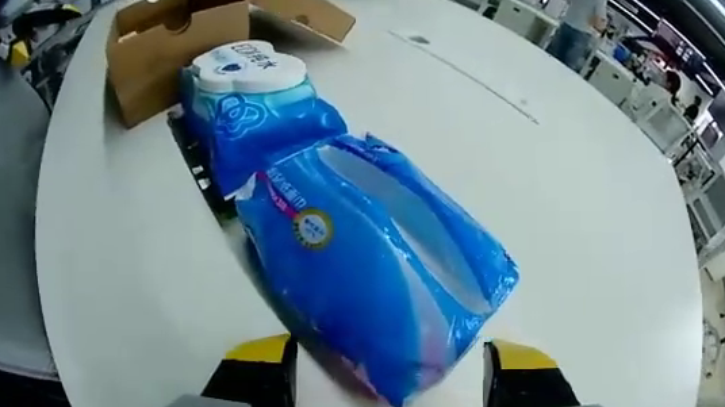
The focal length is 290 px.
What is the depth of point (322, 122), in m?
0.176
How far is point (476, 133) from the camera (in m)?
0.291
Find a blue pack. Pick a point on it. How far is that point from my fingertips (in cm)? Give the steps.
Where the fingertips would meet: pixel (414, 325), depth ≈ 12.8 cm
Blue pack: pixel (379, 262), depth ≈ 10.8 cm
Ahead = object depth - fingertip depth = 10.8 - 12.8 = -2.0 cm
Right of the fingertips ≈ -1.6 cm
Down from the fingertips ≈ -3.5 cm
Distance = √(ahead² + right² + down²) = √((-2.0)² + (-1.6)² + (-3.5)²) = 4.3 cm
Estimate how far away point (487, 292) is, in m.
0.113
